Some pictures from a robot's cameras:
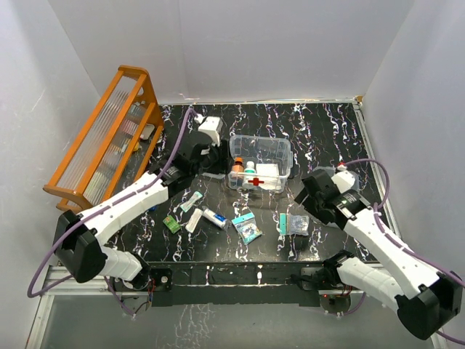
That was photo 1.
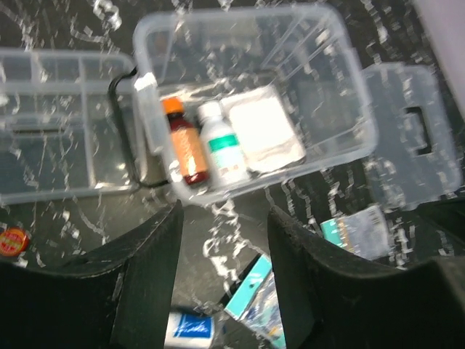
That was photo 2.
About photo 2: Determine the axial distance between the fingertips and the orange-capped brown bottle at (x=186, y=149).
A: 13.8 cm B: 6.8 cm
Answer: A: 13.8 cm
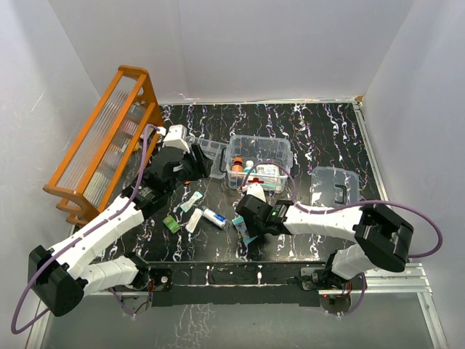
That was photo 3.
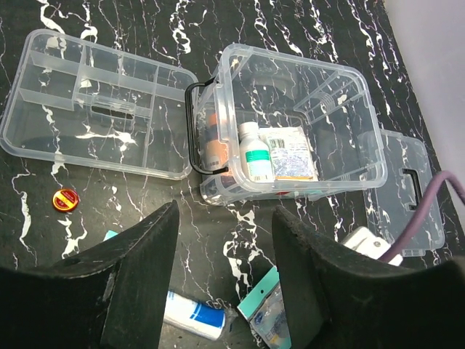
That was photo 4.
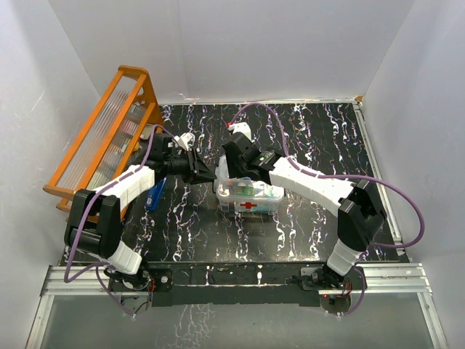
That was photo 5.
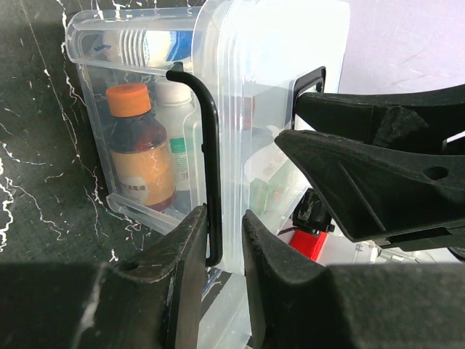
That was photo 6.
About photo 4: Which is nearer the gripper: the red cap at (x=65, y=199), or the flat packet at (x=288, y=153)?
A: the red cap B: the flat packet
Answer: A: the red cap
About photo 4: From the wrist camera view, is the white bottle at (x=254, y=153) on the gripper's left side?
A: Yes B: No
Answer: B: No
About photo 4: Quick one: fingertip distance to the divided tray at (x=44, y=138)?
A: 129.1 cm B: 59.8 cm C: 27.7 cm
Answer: C: 27.7 cm
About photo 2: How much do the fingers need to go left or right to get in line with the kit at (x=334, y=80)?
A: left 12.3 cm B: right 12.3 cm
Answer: B: right 12.3 cm
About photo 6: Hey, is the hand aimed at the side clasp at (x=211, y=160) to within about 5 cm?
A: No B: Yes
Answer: B: Yes
